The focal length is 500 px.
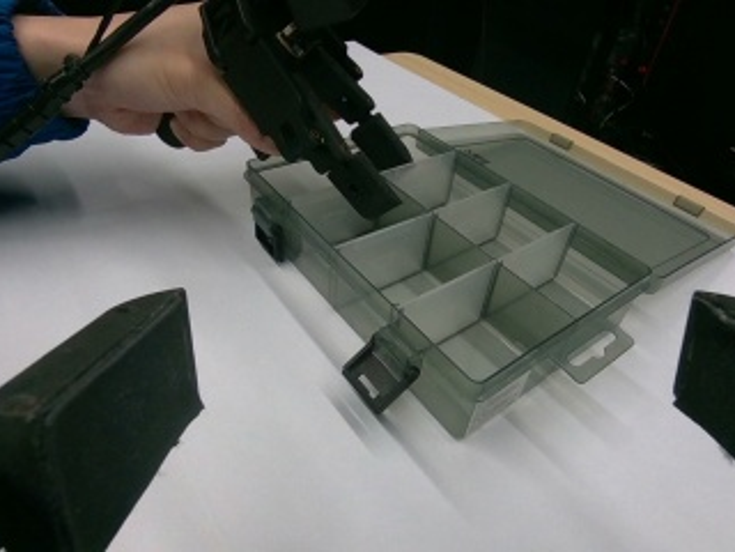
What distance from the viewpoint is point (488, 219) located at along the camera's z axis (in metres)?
0.305

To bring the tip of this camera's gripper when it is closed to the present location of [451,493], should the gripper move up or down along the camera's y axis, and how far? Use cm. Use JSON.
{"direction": "down", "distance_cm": 7.7}

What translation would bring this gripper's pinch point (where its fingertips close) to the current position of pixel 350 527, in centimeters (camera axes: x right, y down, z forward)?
(-2.0, 8.4, 7.1)

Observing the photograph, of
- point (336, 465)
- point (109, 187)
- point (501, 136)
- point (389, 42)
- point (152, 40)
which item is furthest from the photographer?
point (389, 42)

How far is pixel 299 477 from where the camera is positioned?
0.643 feet

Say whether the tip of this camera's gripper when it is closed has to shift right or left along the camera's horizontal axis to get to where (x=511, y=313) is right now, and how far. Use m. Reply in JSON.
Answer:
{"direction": "right", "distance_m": 0.058}

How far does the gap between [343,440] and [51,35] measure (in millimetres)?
251

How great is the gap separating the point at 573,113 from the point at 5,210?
1.611 meters

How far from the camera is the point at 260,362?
9.37 inches

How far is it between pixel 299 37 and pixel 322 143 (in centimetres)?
5.1

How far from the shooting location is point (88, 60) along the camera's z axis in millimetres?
254

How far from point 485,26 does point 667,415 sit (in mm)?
1590

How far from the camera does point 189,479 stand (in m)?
0.193

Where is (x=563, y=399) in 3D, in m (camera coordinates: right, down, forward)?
(0.093, 0.058, 0.231)

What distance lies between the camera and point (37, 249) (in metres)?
0.289

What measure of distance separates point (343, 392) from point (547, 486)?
95 millimetres

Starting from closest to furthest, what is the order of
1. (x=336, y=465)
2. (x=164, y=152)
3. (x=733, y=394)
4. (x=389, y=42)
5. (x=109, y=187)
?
(x=733, y=394) → (x=336, y=465) → (x=109, y=187) → (x=164, y=152) → (x=389, y=42)

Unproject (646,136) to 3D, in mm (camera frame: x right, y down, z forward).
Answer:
(1035, -516, 1791)

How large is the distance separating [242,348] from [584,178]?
11.97 inches

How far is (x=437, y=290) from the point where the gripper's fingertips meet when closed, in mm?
114

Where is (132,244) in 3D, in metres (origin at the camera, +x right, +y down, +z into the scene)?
(-0.138, -0.018, 0.298)

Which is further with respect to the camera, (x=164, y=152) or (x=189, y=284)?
(x=164, y=152)

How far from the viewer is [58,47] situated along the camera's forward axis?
10.34 inches

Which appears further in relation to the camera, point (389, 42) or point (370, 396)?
point (389, 42)

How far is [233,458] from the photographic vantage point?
0.200 metres

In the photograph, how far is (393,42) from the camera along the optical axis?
1.504 metres

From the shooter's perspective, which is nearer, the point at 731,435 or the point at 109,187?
the point at 731,435
